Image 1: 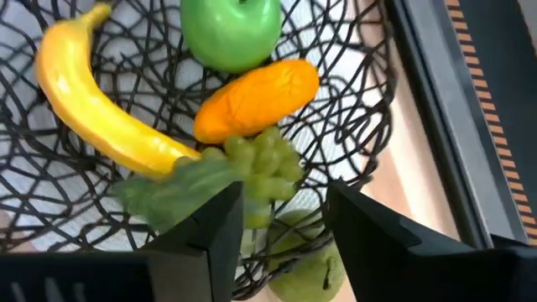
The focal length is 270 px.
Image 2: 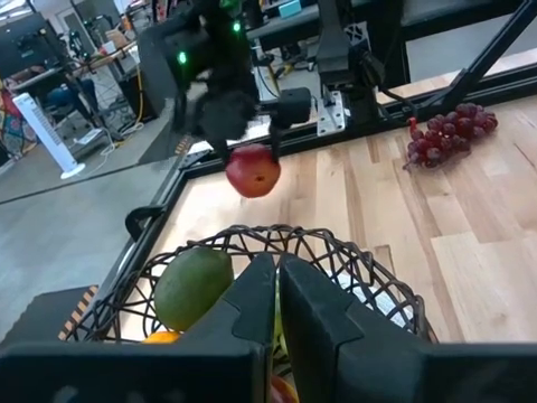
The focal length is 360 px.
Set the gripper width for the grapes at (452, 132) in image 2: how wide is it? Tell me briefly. 58 millimeters, roughly.
